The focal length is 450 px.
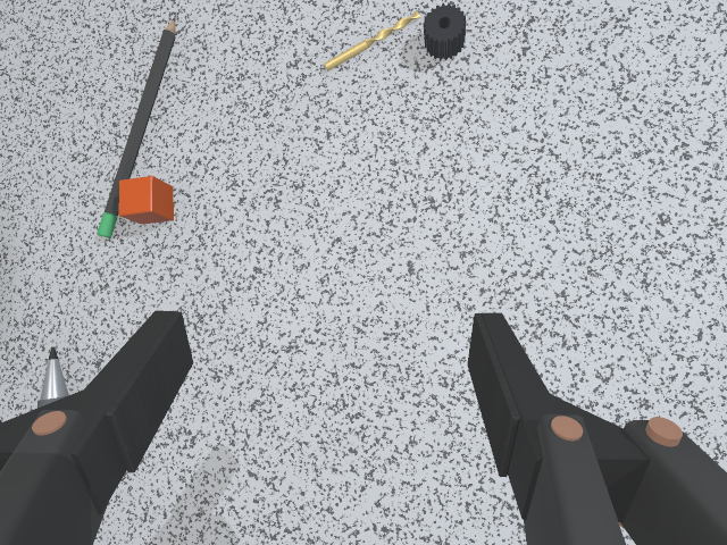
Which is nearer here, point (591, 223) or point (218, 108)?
point (591, 223)

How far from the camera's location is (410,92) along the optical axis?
10.16 inches

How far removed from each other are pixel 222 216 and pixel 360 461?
161 mm

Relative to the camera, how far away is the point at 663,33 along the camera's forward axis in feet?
0.775

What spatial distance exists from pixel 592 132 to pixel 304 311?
0.596 feet

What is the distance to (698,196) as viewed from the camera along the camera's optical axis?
0.730ft

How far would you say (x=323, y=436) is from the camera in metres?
0.241

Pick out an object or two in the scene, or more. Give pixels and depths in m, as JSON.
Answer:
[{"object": "gear", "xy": [444, 32], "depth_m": 0.241}, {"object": "pencil", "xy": [138, 128], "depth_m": 0.280}, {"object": "block", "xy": [145, 200], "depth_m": 0.256}]

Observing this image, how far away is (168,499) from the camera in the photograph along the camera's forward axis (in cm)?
25.2

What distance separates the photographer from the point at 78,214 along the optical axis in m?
0.288

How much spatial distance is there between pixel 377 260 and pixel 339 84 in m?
0.109

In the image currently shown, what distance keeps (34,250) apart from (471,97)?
11.39 inches

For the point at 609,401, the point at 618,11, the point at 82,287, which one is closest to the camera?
the point at 609,401

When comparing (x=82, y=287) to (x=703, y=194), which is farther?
(x=82, y=287)

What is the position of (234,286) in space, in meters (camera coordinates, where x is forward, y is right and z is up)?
(0.262, -0.075, -0.008)

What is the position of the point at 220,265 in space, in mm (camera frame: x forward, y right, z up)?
(265, -84, 4)

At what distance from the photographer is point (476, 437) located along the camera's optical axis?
8.91 inches

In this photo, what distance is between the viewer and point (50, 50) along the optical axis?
0.311m
